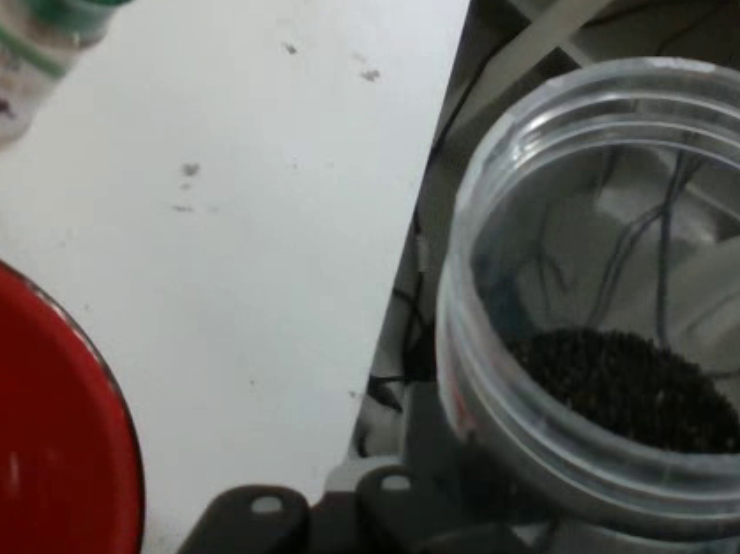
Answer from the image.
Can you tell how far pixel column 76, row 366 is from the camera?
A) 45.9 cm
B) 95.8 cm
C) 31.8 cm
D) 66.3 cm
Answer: C)
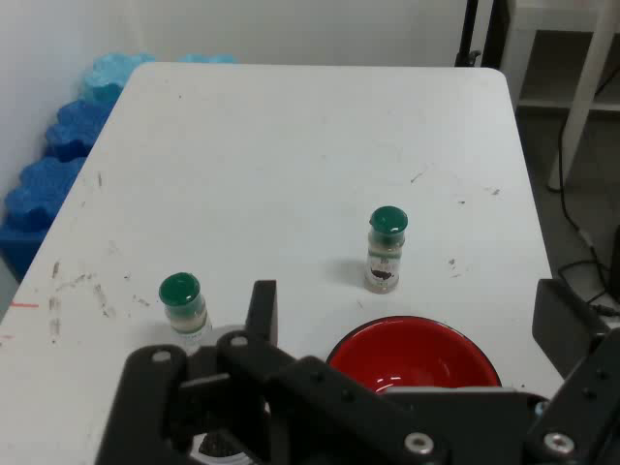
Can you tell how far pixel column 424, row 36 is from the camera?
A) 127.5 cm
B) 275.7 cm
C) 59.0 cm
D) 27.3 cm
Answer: A)
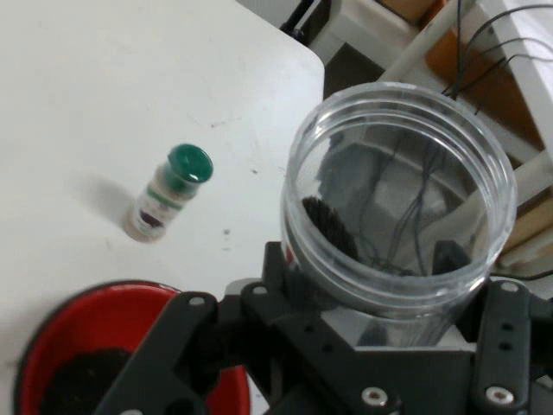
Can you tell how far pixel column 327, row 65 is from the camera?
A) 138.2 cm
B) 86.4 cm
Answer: A)
